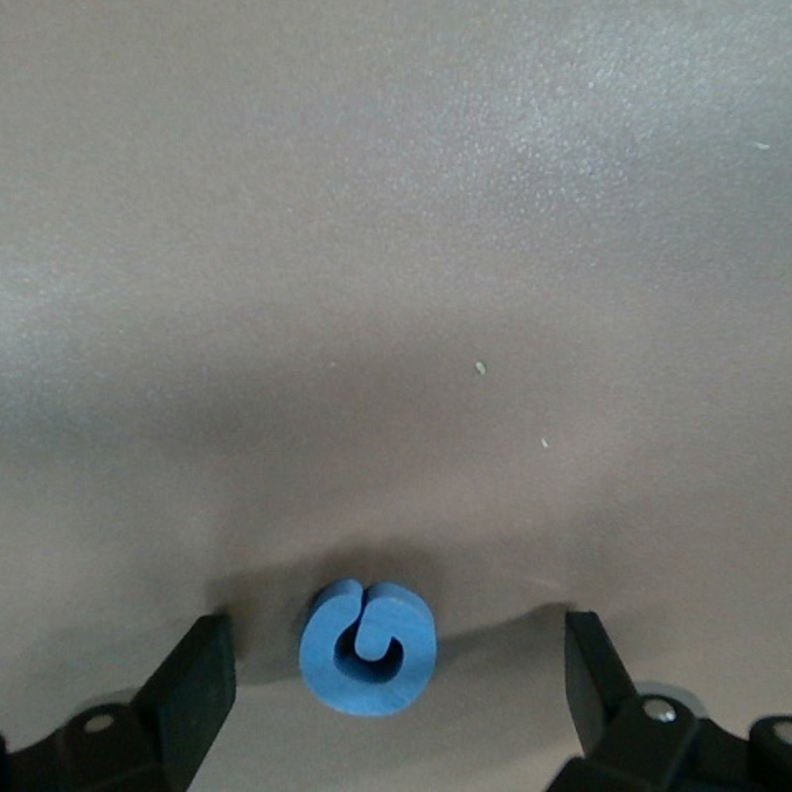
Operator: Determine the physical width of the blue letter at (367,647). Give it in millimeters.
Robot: 30 millimeters
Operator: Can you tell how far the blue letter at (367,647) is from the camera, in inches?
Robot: 5.6 inches
